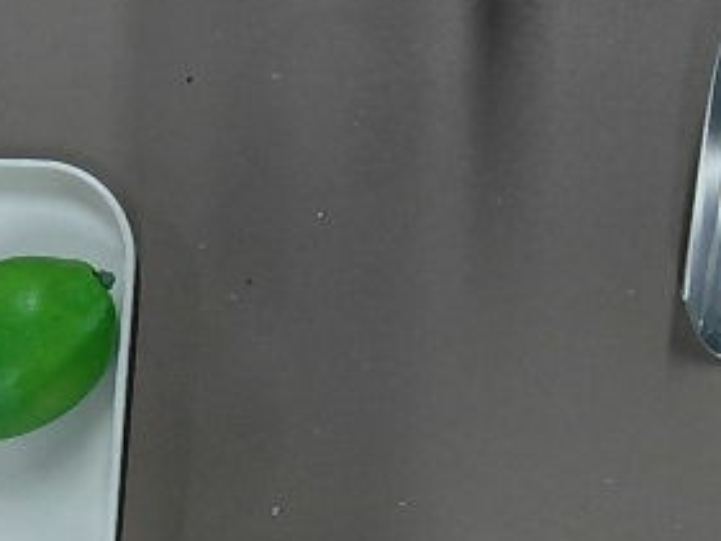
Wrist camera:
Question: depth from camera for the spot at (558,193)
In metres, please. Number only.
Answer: 0.406

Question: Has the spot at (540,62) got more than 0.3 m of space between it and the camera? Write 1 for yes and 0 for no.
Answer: 1

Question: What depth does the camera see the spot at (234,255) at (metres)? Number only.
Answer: 0.413

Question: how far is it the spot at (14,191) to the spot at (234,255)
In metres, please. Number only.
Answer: 0.082

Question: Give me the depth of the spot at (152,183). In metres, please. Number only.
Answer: 0.420

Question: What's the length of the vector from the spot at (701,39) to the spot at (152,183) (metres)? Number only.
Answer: 0.195

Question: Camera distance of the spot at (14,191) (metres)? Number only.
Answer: 0.422

